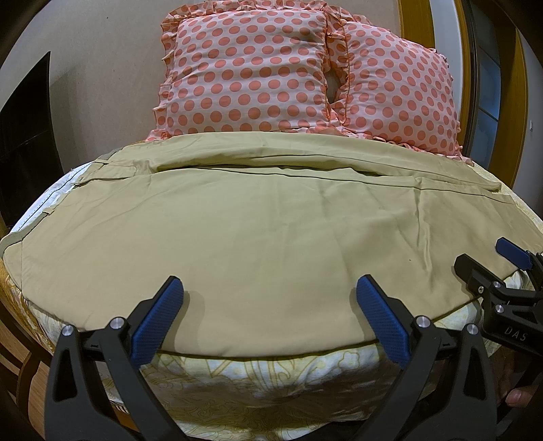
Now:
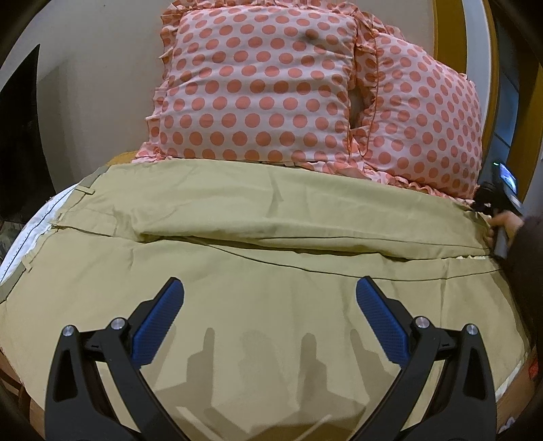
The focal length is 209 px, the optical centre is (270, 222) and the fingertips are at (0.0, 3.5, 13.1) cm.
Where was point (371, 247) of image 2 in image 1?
[342, 162]
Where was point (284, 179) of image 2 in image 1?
[273, 138]
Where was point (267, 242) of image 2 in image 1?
[257, 161]
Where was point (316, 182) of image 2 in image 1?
[299, 137]
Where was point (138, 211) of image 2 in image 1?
[155, 158]
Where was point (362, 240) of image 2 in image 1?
[333, 157]
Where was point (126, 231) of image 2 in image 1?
[145, 171]
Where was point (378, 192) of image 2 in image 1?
[354, 142]
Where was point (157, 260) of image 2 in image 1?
[172, 179]
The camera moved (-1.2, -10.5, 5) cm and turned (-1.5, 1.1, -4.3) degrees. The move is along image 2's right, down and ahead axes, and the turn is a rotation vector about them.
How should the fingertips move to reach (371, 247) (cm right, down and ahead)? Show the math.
Same point in image 1: (342, 162)
Lens distortion: too large to triangulate
Depth ~ 20.6 cm
Right of the camera ~ 10.9 cm
Down from the camera ~ 2.7 cm
From the fingertips = (right, down, depth) - fingertips = (10.9, 2.7, 20.6) - (0.0, 3.5, 13.1) = (10.9, -0.8, 7.5) cm
Would the fingertips close on that exact spot? no
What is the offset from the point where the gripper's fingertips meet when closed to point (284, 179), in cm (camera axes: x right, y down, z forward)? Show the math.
Same point in image 1: (273, 138)
Lens distortion: too large to triangulate
Depth ~ 33.3 cm
Right of the camera = (x - centre x) * depth / focal length = (284 - 270) * 33.3 / 209 = 2.2 cm
Down from the camera = (y - centre y) * depth / focal length = (179 - 222) * 33.3 / 209 = -6.9 cm
From the fingertips = (right, down, depth) - fingertips = (2.2, -6.9, 33.3) - (0.0, 3.5, 13.1) = (2.2, -10.4, 20.2) cm
Would the fingertips close on that exact spot? no
